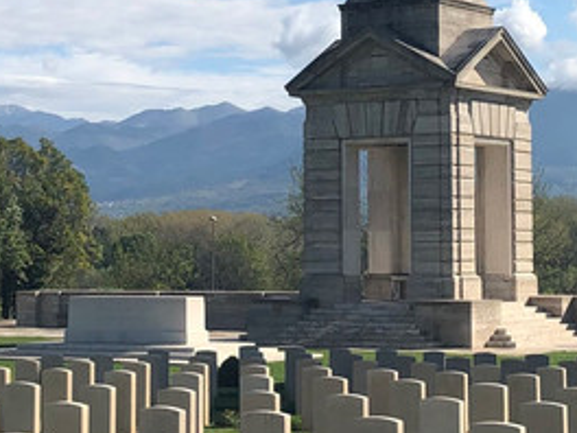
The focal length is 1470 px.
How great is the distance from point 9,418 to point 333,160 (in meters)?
17.2

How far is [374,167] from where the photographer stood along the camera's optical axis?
30.6 meters

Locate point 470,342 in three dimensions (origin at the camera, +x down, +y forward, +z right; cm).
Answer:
(219, 2553, 318)

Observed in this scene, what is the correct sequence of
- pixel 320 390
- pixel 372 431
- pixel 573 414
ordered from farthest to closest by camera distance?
1. pixel 320 390
2. pixel 573 414
3. pixel 372 431

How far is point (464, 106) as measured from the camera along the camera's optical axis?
89.5 feet

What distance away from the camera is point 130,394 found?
13.1 m

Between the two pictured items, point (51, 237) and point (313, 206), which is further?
point (51, 237)

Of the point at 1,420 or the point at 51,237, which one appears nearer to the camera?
the point at 1,420

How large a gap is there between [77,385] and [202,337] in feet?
35.8

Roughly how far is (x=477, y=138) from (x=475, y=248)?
2.47 metres

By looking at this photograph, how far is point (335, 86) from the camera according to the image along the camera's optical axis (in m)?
28.1

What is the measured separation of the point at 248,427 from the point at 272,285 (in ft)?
143

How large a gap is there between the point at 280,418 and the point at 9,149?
1692 inches

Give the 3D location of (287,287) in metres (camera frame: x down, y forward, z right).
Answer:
(2.51, 51.99, -0.03)

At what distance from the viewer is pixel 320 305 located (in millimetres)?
28112

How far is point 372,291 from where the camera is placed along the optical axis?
29.6 m

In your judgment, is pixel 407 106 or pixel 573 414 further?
pixel 407 106

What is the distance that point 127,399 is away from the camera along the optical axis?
13024mm

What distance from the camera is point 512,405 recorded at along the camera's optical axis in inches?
510

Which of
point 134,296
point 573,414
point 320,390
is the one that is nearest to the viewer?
point 573,414

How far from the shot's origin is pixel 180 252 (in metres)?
50.9

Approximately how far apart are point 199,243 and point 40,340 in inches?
1267

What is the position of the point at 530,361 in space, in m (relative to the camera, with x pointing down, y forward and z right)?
(1.61, 16.21, 2.67)
